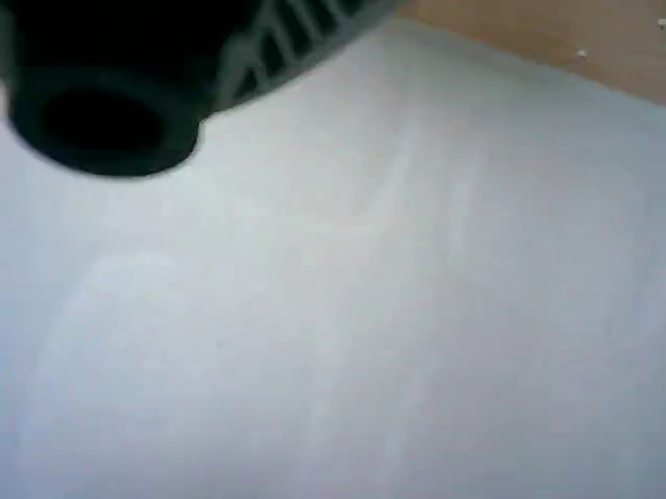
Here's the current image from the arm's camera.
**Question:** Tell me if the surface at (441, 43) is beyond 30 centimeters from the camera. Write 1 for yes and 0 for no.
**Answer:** 0

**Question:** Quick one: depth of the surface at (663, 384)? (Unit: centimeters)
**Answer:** It's roughly 25.0 centimeters from the lens.

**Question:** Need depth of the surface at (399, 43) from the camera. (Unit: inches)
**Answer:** 8.1 inches or so.

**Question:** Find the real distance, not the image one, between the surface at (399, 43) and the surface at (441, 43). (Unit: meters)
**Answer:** 0.019 meters or so.

